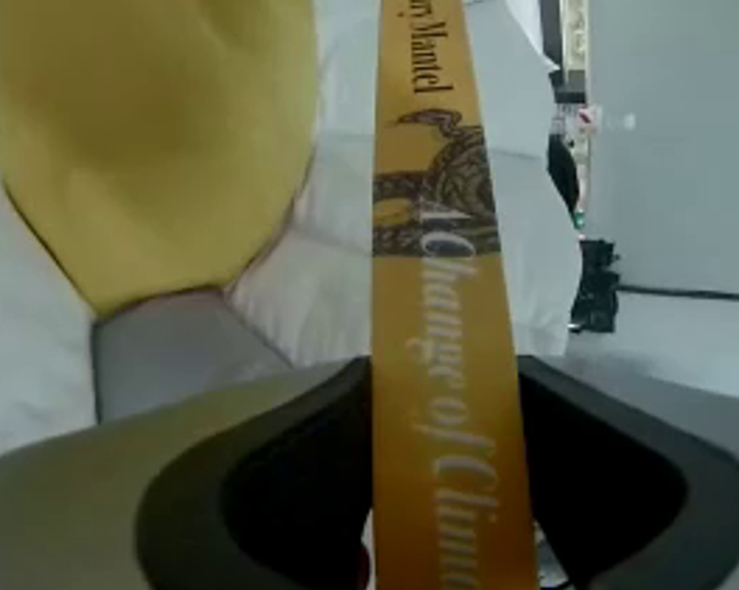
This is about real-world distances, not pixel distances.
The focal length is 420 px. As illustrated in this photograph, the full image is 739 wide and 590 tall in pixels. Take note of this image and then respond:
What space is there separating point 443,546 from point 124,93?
12.30 inches

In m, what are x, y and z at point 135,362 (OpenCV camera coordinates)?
(-0.176, 0.058, 0.320)

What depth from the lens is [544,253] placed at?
49.3 cm

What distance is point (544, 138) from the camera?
0.536 m

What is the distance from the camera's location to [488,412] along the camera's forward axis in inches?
3.64

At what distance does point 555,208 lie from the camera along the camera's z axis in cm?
51.7

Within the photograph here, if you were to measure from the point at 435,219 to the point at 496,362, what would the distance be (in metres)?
0.037

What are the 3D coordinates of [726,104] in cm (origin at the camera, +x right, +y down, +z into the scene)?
(81.0, -38.0, 68.5)

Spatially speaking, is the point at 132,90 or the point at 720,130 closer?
the point at 132,90

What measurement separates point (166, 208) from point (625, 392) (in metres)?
0.331

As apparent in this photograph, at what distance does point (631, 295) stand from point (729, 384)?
0.627 m

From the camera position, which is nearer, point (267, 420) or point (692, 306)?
point (267, 420)

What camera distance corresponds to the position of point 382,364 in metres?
0.100

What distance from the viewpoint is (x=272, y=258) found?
45.0cm

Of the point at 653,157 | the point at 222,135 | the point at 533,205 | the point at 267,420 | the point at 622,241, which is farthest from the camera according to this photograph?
the point at 622,241

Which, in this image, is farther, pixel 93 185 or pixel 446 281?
pixel 93 185

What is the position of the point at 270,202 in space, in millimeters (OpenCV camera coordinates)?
(-104, -91, 430)

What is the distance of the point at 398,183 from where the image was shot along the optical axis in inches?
4.16

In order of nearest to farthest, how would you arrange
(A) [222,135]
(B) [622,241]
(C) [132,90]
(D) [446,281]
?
1. (D) [446,281]
2. (C) [132,90]
3. (A) [222,135]
4. (B) [622,241]

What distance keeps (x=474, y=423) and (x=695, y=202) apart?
130.1 centimetres

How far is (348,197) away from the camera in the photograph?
47.6 centimetres

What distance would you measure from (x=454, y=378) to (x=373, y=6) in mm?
488

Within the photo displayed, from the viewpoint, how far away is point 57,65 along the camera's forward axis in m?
0.217
